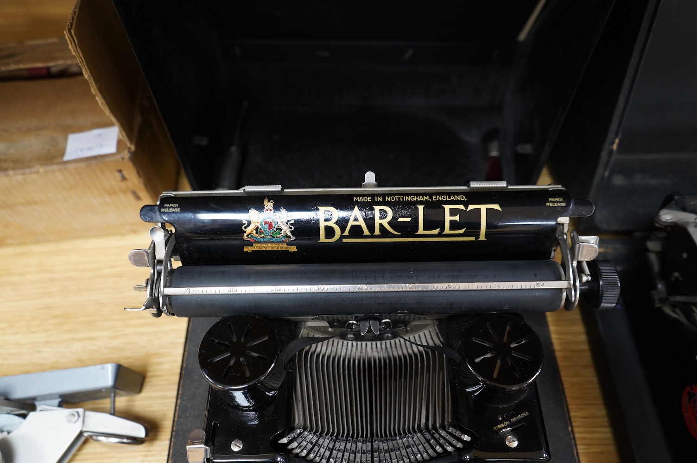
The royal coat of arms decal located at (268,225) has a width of 31 millimeters.
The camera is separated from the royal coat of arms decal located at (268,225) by 441 millimeters.
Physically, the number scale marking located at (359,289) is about 244 millimeters in length.
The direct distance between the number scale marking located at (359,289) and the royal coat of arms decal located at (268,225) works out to 69 millimeters.
